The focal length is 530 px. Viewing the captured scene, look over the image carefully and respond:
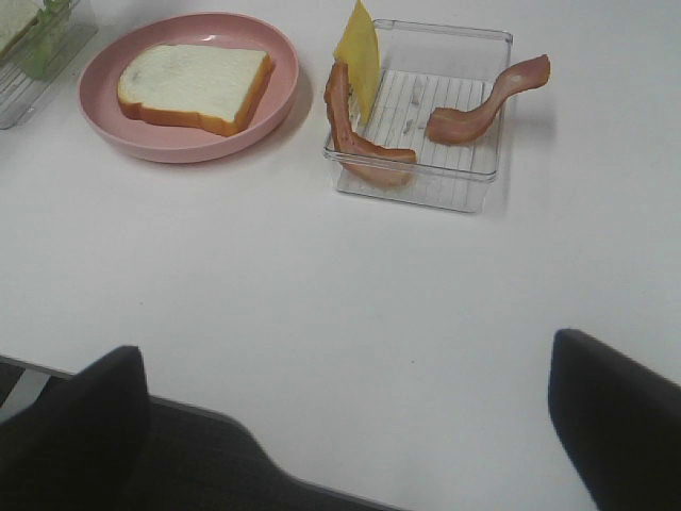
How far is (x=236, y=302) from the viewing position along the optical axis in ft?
1.243

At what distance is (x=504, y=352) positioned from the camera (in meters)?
0.348

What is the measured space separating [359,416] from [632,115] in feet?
1.190

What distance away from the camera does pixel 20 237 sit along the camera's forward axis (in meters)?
0.422

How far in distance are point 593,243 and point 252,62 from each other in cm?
33.8

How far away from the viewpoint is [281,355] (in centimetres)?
35.3

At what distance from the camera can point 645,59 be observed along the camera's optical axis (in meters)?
0.524

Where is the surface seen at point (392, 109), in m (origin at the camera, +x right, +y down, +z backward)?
(0.048, -0.118, -0.497)

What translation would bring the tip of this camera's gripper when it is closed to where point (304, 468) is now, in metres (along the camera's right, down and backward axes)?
(-0.021, 0.104, -0.190)

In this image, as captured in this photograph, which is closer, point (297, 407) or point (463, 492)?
point (463, 492)

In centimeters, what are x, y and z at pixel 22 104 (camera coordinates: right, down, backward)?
(-30.5, -12.6, -51.7)

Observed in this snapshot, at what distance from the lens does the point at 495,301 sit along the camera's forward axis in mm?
371

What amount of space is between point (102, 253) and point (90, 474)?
1.129 ft

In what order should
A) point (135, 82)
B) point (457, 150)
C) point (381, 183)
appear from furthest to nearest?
1. point (135, 82)
2. point (457, 150)
3. point (381, 183)

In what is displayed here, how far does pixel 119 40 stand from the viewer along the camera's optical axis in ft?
1.743

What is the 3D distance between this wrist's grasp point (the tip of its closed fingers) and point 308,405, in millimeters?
226

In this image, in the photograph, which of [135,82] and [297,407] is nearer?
[297,407]

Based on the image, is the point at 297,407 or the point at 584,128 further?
the point at 584,128

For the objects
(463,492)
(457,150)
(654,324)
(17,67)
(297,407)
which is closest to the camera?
(463,492)

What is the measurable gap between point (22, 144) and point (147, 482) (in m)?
0.336

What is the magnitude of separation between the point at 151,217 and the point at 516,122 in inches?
12.81

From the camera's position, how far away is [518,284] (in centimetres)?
37.9

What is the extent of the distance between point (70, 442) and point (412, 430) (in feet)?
0.858

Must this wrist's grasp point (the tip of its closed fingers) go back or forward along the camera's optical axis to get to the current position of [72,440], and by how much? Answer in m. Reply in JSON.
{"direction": "back", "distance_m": 0.031}

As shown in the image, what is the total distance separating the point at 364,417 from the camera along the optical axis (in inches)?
12.84

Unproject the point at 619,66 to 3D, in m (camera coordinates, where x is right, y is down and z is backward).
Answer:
(0.270, -0.163, -0.519)

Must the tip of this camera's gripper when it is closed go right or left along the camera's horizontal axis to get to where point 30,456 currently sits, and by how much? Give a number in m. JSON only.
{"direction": "left", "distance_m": 0.045}
